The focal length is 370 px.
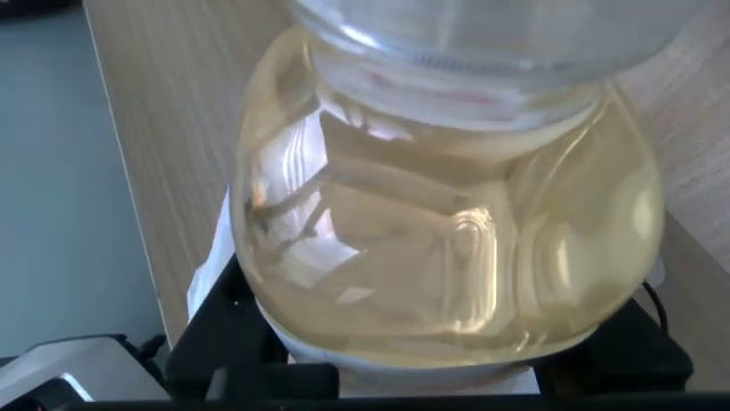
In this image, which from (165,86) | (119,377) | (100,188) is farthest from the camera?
(100,188)

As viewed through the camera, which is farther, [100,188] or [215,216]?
[100,188]

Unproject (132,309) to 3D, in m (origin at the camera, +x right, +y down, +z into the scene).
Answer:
(-0.581, 0.269, 0.931)

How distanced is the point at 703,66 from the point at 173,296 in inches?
18.67

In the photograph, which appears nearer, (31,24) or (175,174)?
(175,174)

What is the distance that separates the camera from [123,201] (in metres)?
1.086

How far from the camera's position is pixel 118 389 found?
704mm

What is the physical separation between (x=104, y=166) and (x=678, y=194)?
1352 millimetres

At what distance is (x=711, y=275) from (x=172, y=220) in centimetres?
49.9

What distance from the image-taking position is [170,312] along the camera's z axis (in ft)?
0.953

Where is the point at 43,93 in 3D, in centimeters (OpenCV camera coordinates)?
(-108.8, -37.5, 125.9)

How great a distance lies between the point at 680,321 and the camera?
0.330 metres

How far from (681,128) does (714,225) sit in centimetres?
9.2

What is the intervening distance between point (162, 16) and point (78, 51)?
4.103 feet

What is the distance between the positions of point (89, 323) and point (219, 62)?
0.846 meters

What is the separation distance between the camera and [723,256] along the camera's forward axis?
335 millimetres

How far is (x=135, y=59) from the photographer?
0.419 m

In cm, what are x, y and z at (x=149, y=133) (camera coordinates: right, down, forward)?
(-21.4, -7.0, 37.2)

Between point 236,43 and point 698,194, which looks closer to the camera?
point 698,194

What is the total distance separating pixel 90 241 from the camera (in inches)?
39.83

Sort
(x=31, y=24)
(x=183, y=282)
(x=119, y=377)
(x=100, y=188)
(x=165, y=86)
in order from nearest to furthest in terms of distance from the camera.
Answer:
(x=183, y=282) → (x=165, y=86) → (x=119, y=377) → (x=100, y=188) → (x=31, y=24)

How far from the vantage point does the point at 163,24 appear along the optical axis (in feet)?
1.488

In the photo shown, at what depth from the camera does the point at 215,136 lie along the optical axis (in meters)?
0.378
